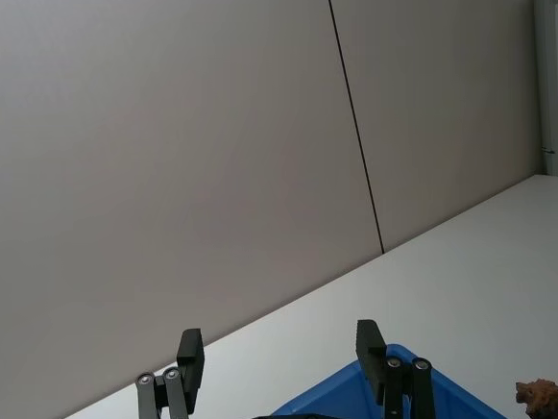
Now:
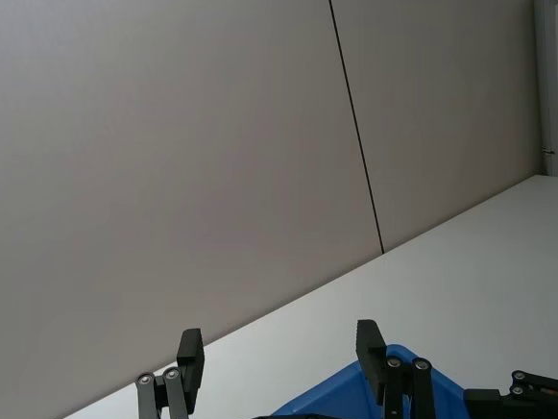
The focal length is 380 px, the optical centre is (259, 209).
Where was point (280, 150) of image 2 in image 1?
[280, 150]
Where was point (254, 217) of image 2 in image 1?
[255, 217]
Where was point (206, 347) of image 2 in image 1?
[206, 347]
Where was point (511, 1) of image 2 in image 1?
[511, 1]
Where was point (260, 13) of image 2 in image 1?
[260, 14]
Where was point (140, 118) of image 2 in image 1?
[140, 119]
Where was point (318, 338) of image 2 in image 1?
[318, 338]
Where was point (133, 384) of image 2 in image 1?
[133, 384]
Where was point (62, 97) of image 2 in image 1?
[63, 98]
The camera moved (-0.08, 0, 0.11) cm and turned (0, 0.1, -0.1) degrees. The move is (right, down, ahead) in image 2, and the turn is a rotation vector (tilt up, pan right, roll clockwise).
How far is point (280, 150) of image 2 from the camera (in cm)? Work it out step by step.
Same point in image 1: (280, 150)
Lens distortion: small
With the camera's turn undone = (280, 150) rotated by (0, -0.1, 0.1) degrees = (279, 150)
Disparity in x = 279 - 280 = -1 px, too small to triangulate
Estimated depth ≈ 56.9 cm
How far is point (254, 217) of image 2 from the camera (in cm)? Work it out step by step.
Same point in image 1: (255, 217)
Lens distortion: small
With the camera's turn undone = (255, 217) rotated by (0, -0.1, 0.1) degrees = (254, 217)
Disparity in x = 254 - 254 = 0 px, too small to triangulate
Estimated depth ≈ 57.1 cm
